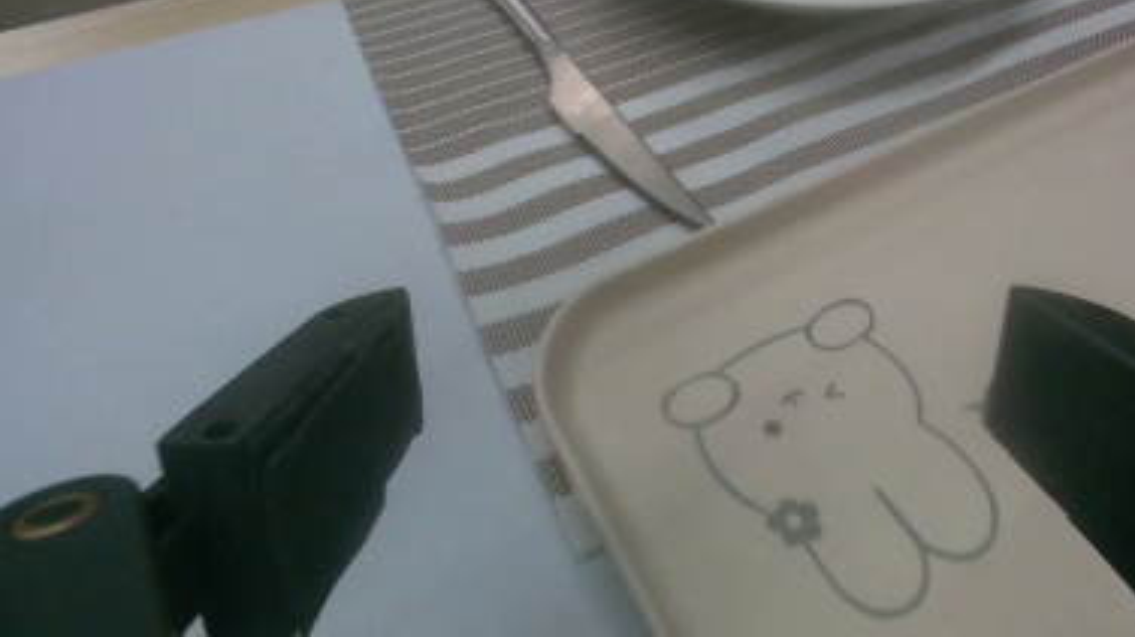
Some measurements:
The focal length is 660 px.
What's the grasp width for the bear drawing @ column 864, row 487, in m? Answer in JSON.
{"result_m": 0.072}
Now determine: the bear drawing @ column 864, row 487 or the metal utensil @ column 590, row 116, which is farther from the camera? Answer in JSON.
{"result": "metal utensil"}
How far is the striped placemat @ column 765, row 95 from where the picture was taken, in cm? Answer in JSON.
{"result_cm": 25.6}
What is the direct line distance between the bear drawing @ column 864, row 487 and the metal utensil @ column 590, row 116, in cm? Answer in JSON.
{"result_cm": 16.1}
